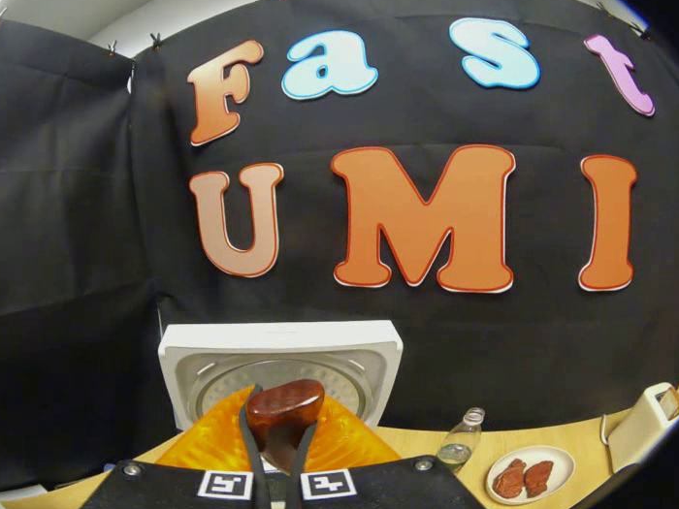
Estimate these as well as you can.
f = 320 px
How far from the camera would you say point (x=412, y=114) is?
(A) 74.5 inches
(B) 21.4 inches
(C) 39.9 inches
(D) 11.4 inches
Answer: B
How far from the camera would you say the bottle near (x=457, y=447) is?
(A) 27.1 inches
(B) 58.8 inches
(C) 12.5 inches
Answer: C
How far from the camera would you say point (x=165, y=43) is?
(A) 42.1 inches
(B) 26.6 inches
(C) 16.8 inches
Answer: B
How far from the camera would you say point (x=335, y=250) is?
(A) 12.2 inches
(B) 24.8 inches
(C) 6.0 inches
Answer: B
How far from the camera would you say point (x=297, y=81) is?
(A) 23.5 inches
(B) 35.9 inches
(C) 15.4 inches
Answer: A
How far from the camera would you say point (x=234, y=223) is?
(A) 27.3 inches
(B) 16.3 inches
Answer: A
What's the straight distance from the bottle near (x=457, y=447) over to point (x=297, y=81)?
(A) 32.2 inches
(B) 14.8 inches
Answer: A
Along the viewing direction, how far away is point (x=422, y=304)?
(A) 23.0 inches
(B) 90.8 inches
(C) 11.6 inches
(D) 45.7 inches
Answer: A
